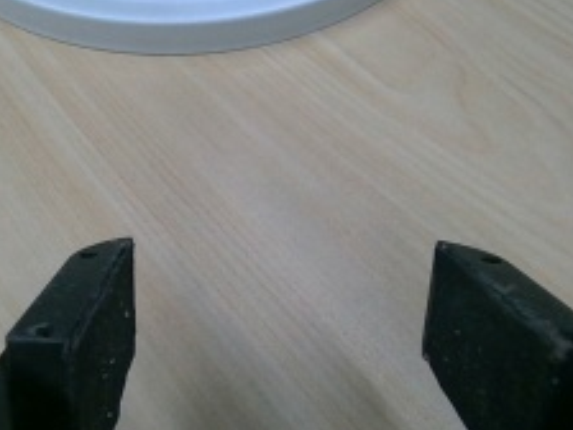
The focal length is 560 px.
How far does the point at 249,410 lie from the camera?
0.392 ft

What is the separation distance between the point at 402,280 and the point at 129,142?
8.4 centimetres

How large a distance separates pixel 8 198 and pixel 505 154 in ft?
0.452

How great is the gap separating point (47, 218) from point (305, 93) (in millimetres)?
84

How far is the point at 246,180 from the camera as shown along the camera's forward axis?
0.500ft

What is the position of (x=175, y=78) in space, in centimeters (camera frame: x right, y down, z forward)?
(-3.5, -4.2, 17.1)

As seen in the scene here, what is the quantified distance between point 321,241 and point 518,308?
7.3 cm

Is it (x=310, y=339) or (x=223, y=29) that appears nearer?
(x=310, y=339)

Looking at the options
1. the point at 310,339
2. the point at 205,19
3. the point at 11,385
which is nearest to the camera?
the point at 11,385

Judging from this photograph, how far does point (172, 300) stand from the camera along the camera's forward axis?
0.432ft

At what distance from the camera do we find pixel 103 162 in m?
0.152

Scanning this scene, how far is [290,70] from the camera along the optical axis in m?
0.176

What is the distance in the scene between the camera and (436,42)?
0.187 meters

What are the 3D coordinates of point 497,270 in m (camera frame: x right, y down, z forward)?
(0.030, 0.008, 0.084)

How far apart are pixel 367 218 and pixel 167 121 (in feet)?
0.210

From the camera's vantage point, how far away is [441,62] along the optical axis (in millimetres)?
182

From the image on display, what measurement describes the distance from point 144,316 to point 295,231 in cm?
4.4

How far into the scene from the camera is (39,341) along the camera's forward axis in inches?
2.38

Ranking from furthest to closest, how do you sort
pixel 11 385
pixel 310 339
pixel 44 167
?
pixel 44 167 > pixel 310 339 > pixel 11 385

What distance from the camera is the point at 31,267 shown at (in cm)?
13.3

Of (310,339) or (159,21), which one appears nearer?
(310,339)

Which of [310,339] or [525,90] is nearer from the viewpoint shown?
[310,339]

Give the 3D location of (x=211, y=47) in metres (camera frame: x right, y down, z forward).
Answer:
(-0.024, -0.053, 0.176)
